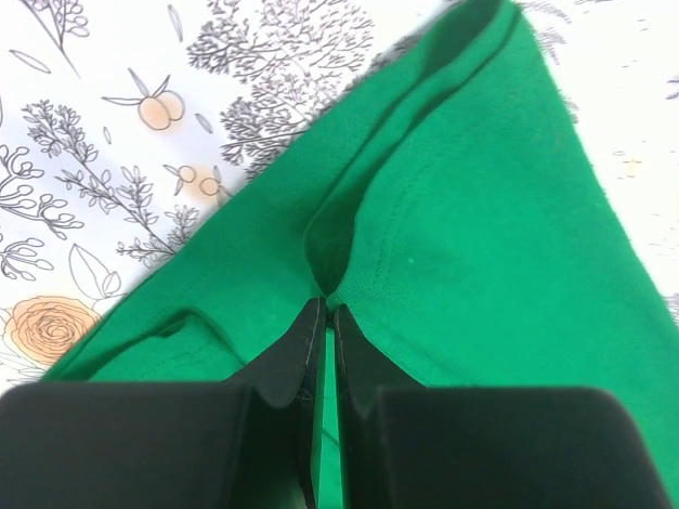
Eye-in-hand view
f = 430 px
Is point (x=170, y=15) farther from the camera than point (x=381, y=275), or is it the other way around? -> My answer is point (x=381, y=275).
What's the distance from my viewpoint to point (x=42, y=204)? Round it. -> Close to 15 centimeters.
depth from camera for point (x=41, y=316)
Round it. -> About 17 centimeters from the camera.
